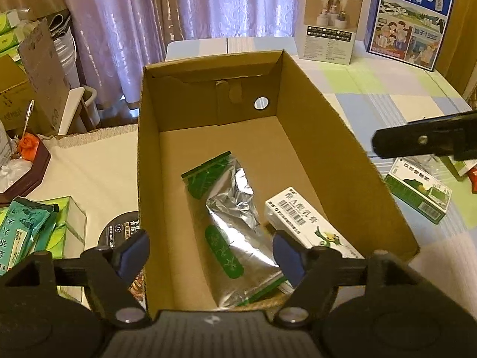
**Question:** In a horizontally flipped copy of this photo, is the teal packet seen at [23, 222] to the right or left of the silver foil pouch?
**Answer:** right

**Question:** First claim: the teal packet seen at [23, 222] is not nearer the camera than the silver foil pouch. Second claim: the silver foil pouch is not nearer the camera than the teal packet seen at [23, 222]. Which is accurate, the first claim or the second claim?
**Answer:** the first claim

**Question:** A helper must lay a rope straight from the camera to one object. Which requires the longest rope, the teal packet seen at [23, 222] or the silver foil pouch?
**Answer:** the teal packet

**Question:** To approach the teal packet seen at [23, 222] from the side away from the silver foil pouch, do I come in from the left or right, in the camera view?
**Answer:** left

